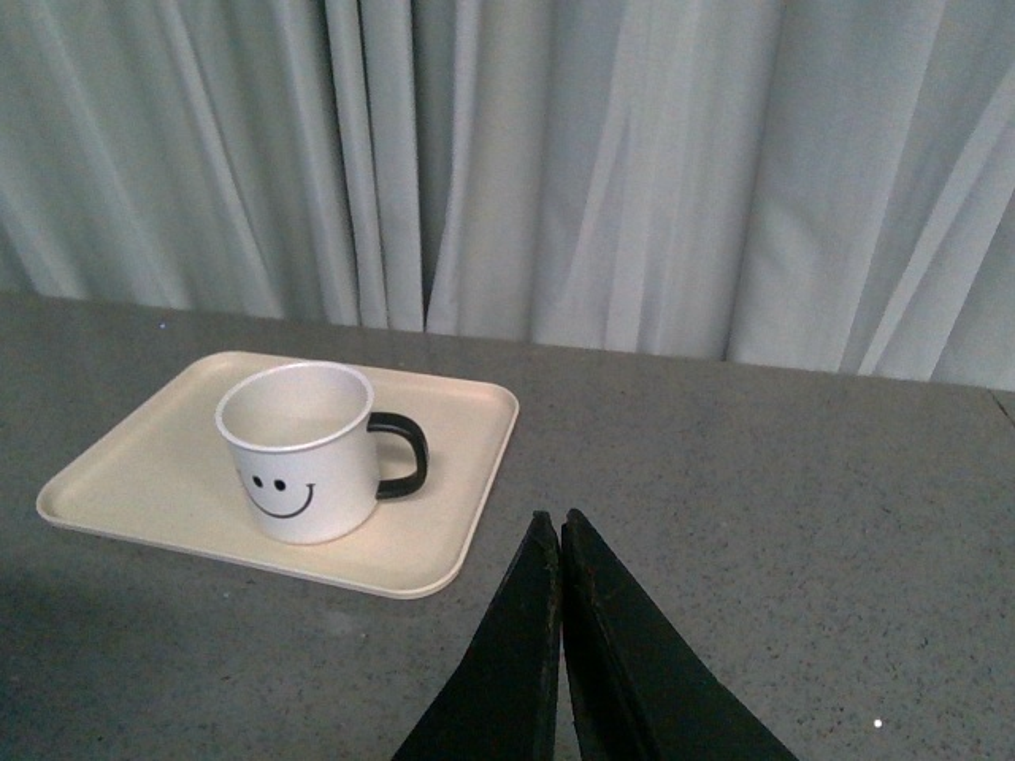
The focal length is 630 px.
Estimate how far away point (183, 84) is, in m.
0.557
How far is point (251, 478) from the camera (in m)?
0.374
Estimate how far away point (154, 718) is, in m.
0.315
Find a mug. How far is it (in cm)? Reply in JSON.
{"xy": [297, 424], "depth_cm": 45.0}
